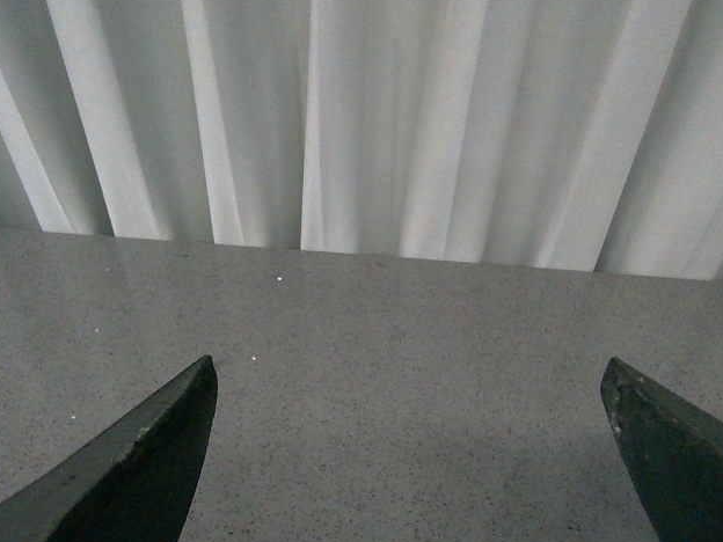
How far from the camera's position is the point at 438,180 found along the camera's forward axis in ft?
1.98

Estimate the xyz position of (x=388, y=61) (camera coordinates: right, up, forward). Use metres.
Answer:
(0.033, 0.252, 0.559)

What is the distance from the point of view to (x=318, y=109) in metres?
0.56

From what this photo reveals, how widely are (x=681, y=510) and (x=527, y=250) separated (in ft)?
2.11

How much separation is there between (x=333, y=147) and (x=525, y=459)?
41.4 cm

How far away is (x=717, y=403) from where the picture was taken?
0.45 meters

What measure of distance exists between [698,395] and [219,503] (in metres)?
0.46

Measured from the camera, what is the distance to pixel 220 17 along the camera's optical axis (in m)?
0.52

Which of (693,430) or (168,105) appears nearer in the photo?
(693,430)

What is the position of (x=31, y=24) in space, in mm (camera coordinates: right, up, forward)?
(-402, 300, 564)

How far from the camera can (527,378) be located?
1.541 feet

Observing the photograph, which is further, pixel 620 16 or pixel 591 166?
pixel 591 166

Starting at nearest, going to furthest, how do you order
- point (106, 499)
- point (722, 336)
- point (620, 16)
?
1. point (106, 499)
2. point (620, 16)
3. point (722, 336)

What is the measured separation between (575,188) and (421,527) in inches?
18.05

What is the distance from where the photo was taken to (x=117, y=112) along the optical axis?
22.93 inches

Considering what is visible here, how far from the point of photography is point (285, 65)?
580 millimetres

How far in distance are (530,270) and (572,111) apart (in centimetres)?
21.6

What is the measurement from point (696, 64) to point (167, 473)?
659mm

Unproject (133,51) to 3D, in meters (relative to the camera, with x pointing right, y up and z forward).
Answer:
(-0.277, 0.268, 0.562)

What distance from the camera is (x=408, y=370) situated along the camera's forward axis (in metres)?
0.48

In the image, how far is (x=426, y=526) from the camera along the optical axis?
13.14 inches

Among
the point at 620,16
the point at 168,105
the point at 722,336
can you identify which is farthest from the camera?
the point at 168,105

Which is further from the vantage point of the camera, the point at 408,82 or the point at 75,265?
the point at 75,265
